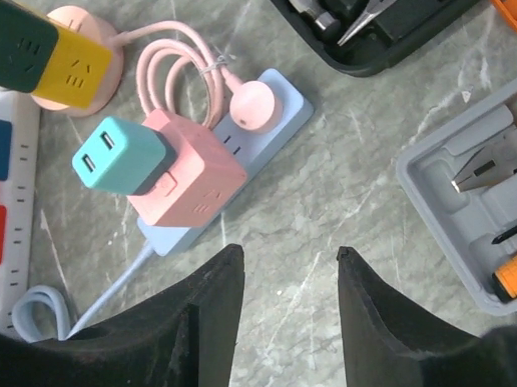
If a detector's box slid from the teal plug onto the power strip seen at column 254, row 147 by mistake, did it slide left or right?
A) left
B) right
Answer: B
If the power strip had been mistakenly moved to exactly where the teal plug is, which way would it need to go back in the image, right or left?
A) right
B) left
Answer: A
